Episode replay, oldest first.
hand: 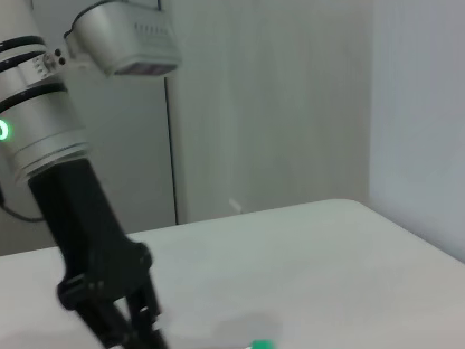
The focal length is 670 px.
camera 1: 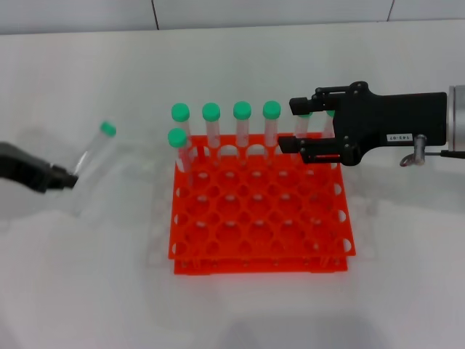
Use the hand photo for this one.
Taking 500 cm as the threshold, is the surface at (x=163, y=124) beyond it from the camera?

No

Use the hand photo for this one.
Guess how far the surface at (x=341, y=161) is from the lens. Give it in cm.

127 cm

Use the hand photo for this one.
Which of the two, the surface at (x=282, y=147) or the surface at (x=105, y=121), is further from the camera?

The surface at (x=105, y=121)

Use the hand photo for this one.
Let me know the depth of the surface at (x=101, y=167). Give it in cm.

231 cm

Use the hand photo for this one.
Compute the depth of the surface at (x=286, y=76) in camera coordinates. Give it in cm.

143 cm

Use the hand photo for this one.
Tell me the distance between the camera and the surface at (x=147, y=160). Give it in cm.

235 cm

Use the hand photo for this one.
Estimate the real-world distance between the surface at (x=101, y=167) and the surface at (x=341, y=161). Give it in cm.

123 cm

